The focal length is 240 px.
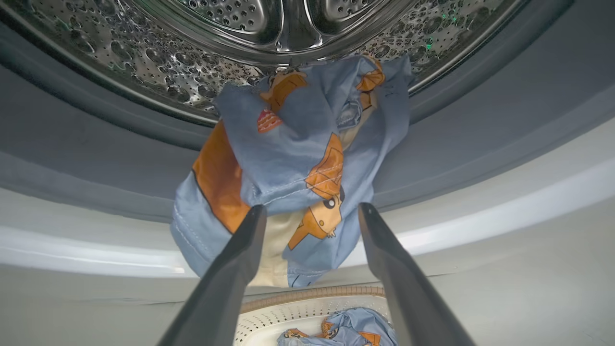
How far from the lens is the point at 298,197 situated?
0.132 metres

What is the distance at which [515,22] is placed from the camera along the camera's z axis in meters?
0.152

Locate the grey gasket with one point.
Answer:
[96,143]

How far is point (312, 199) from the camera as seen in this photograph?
13.4 cm

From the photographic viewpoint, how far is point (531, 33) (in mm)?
144

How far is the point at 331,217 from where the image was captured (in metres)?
0.139

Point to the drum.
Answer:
[192, 72]

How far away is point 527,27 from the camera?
0.145 metres
